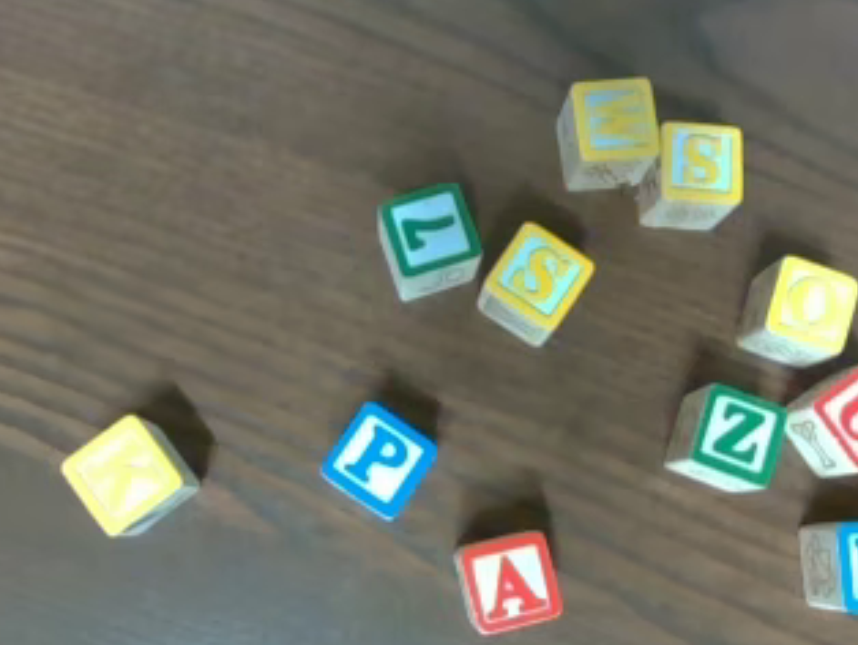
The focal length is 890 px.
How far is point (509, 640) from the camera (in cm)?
32.6
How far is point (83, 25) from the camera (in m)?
0.348
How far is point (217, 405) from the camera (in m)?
0.331
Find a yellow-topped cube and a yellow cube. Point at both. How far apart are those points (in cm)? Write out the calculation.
Yellow-topped cube: at (689, 192), depth ~ 32.3 cm
Yellow cube: at (536, 280), depth ~ 31.4 cm
Difference across the image ~ 6.6 cm
Depth difference = 32.3 - 31.4 = 0.9 cm
Total distance = sqrt(difference across the image**2 + depth difference**2) = sqrt(6.6**2 + 0.9**2) = 6.7 cm
